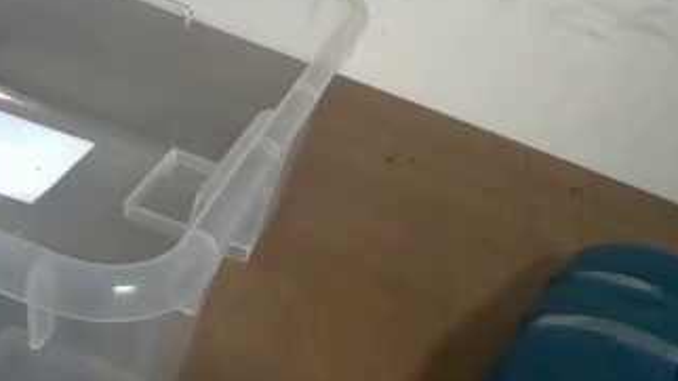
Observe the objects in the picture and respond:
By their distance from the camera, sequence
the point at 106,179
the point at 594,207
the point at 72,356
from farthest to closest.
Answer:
the point at 594,207
the point at 106,179
the point at 72,356

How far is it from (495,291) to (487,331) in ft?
0.133

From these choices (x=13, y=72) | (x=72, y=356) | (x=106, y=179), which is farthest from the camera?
(x=13, y=72)

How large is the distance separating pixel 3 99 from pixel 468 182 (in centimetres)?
33.3

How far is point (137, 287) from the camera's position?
16.0 cm

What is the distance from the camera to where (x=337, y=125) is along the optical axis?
547mm

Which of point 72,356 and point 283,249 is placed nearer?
point 72,356

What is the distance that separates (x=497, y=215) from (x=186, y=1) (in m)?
0.267

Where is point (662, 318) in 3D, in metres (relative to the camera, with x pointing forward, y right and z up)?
(0.336, 0.160, -0.064)

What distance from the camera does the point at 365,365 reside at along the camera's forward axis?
0.340 m

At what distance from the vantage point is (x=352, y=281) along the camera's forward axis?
15.48 inches

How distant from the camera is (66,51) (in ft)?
1.362

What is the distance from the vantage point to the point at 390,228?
1.472 ft

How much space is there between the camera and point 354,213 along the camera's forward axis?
1.478 ft

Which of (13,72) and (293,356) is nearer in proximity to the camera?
(293,356)

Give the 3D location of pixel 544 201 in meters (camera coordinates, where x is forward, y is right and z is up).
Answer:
(0.544, 0.164, -0.009)

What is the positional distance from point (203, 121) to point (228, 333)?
0.481 ft

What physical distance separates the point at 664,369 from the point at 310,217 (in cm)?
22.1

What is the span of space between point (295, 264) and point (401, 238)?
0.274 feet

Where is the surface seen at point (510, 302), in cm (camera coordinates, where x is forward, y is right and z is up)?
(42.0, 10.6, -6.9)

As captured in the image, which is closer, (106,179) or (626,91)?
(106,179)

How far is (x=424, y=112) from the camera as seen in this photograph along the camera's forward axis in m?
0.615

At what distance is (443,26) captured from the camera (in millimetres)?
596
